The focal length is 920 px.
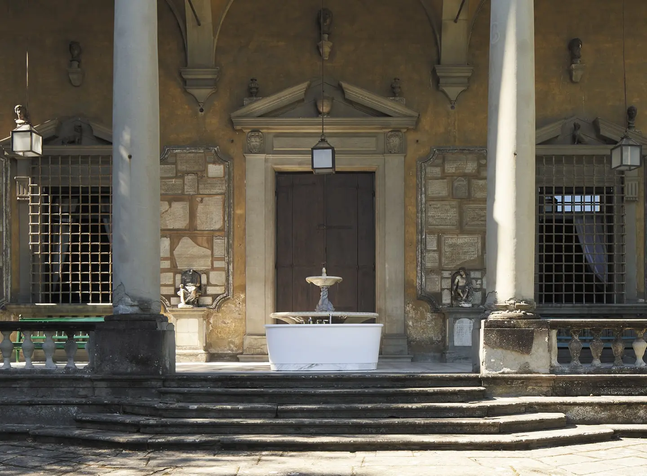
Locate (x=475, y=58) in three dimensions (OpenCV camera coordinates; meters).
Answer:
(2.31, -2.73, 13.93)

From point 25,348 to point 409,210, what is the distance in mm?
6047

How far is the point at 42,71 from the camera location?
13898mm

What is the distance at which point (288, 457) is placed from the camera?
8.03m

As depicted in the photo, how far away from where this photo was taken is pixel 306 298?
45.5 feet

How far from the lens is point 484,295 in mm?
13492

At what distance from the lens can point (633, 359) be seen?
42.3 ft

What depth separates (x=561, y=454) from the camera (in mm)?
8180

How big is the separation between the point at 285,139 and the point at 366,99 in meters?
1.37

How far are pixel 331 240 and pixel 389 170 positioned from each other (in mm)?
1375

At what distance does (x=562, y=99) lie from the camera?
14.0m

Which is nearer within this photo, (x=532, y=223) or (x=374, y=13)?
(x=532, y=223)

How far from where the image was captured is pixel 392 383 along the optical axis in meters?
9.55

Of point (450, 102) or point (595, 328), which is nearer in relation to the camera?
point (595, 328)

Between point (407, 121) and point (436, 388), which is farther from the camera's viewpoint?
point (407, 121)

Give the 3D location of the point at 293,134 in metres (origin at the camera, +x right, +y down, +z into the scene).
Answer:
(-0.46, -1.56, 13.79)

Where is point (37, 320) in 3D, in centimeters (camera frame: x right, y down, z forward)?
(-421, 121, 1348)

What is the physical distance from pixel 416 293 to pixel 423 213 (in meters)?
1.20

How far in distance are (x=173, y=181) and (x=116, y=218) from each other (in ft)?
12.0

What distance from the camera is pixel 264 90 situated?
13.9 metres

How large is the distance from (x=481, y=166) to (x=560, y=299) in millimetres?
2341
